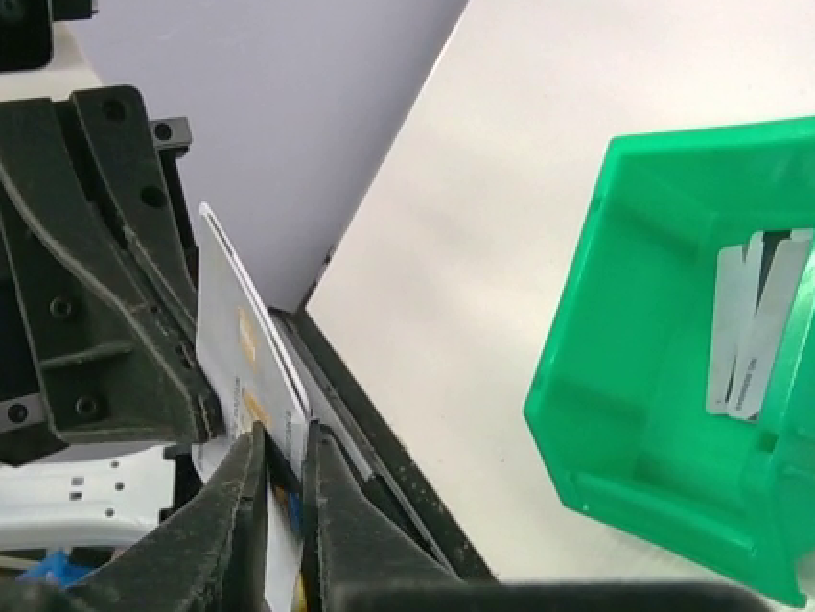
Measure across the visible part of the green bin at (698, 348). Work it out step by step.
Actual size: about 18.5 cm
Opposite edges: (666, 548), (805, 117)
Apparent size = sqrt((805 - 666)^2 + (548 - 117)^2) = 453 px
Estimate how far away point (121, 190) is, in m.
0.21
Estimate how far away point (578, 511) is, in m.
0.38
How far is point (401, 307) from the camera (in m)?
0.61
